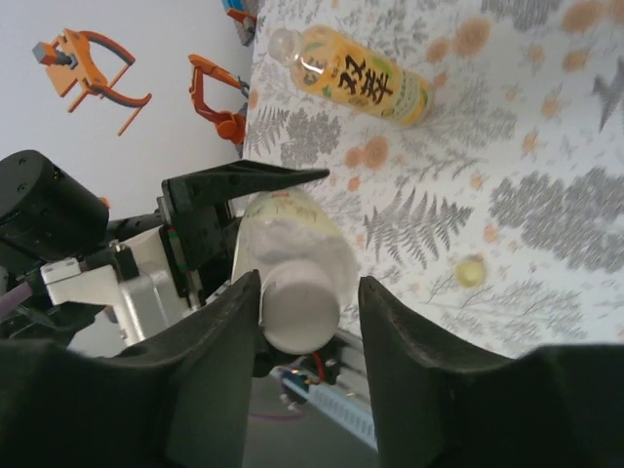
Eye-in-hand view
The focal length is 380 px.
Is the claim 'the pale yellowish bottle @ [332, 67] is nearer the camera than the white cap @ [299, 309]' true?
no
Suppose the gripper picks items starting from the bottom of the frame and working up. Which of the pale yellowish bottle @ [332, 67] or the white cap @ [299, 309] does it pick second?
the pale yellowish bottle
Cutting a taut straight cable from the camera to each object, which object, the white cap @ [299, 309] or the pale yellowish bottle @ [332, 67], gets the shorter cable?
the white cap
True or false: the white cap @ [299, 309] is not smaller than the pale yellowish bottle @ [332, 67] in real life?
false
